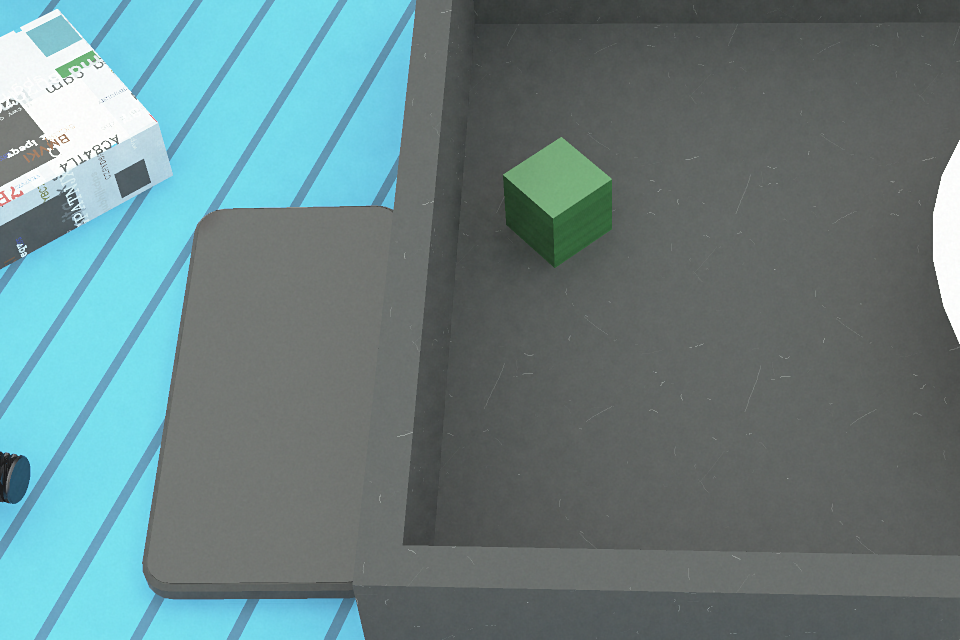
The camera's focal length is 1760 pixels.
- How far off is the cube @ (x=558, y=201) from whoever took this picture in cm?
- 59.7 cm
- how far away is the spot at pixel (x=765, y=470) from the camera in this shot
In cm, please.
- 55.9 cm
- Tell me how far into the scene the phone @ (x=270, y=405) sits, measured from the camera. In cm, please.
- 57.9 cm
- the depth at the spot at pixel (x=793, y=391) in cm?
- 57.7 cm
